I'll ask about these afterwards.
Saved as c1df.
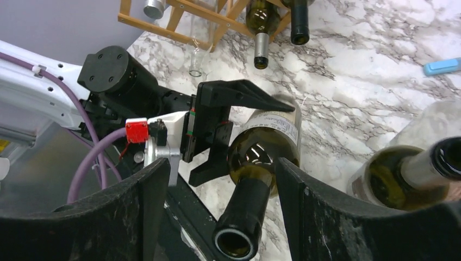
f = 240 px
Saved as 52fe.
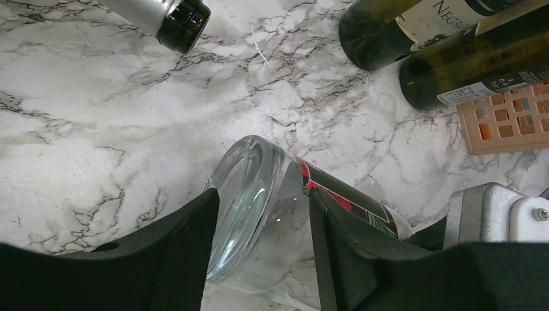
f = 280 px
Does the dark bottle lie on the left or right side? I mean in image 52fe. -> left
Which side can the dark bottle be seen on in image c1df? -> right
